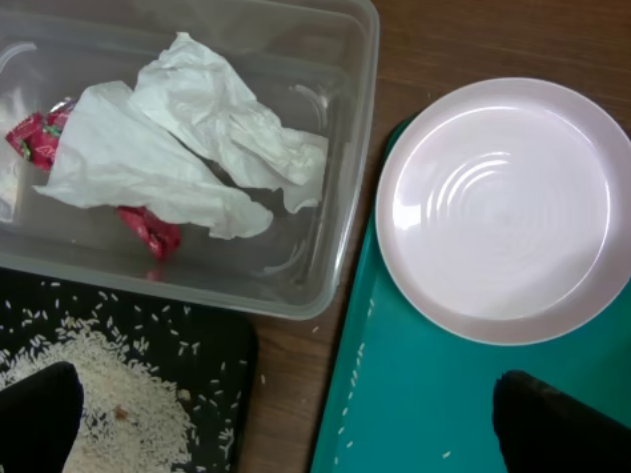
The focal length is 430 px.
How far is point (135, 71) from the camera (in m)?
0.346
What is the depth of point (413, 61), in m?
0.342
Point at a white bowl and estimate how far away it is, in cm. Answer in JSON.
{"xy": [511, 219], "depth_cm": 32.1}
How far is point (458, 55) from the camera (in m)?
0.341
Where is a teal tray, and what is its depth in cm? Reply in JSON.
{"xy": [405, 421], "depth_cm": 32.1}
